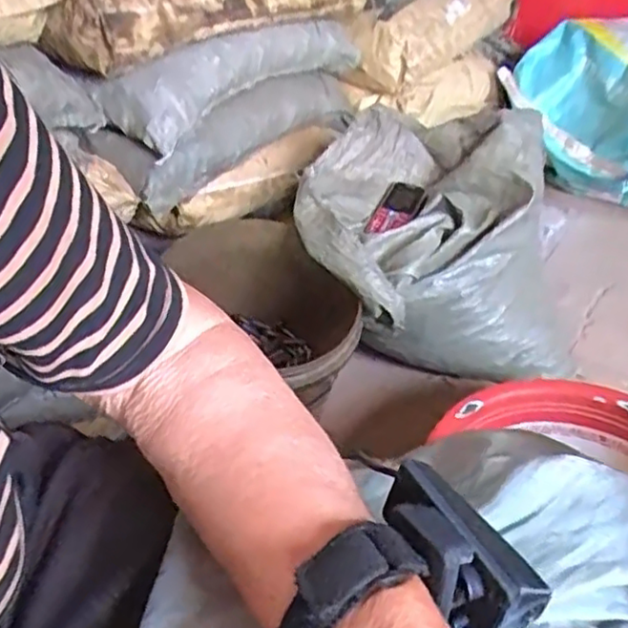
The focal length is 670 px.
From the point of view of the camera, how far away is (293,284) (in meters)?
0.884

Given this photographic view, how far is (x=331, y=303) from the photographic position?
865mm

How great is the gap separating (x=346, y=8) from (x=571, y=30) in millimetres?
548

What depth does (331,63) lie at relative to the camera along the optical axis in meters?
1.149

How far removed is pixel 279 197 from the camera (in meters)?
1.084

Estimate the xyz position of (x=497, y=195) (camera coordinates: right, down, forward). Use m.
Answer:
(0.254, -0.165, 0.922)

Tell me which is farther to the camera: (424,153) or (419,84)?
(419,84)

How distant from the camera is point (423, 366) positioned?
1.049m

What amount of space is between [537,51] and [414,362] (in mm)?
726

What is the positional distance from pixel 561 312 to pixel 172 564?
102.1cm

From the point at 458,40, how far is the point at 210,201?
1.889 ft

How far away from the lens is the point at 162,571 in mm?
319

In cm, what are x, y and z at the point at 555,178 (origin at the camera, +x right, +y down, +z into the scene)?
(51.3, -28.7, 141.3)

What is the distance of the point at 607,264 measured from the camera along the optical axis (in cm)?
128.1

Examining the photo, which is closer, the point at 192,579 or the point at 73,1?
the point at 192,579

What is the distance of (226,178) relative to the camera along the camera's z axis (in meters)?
1.015

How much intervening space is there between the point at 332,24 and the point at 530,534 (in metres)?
0.953

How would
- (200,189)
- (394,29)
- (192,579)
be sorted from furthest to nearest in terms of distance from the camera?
(394,29)
(200,189)
(192,579)

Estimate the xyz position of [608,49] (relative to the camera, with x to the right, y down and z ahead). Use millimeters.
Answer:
(582, -524, 1317)

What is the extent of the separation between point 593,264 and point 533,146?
0.507m

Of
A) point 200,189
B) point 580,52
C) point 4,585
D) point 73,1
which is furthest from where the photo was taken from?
point 580,52

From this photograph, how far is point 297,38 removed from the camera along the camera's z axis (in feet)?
3.408

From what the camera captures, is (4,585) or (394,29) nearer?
(4,585)
